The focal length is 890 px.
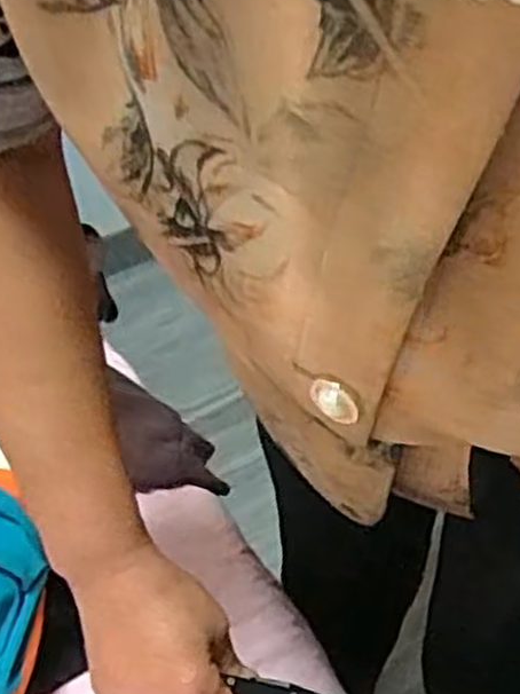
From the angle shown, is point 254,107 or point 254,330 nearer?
point 254,107

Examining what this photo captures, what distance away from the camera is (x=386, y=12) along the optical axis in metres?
0.22

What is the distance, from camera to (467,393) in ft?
0.93

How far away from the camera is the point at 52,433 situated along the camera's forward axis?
0.44 m

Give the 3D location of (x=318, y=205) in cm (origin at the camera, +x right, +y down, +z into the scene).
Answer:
(1.7, -3.7, 26.3)

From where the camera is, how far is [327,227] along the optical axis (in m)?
0.26

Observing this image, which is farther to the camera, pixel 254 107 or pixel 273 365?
pixel 273 365

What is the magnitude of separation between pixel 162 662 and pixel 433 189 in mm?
303

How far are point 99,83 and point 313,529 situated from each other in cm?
73.2

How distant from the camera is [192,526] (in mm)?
796

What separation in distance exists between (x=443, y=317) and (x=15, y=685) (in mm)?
486

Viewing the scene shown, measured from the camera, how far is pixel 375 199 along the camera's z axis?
9.78 inches

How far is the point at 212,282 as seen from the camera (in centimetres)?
31.6

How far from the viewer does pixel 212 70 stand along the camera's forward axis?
0.881 feet

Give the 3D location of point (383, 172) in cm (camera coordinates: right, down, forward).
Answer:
(3.2, -4.3, 24.3)

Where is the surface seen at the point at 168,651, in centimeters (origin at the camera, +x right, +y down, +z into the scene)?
(-4.8, 15.7, 44.2)

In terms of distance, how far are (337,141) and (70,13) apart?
0.10 m

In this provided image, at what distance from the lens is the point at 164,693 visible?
1.435 ft

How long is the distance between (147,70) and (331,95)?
0.213 feet

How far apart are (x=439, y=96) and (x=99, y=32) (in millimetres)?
114

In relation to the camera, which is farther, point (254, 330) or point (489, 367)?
point (254, 330)
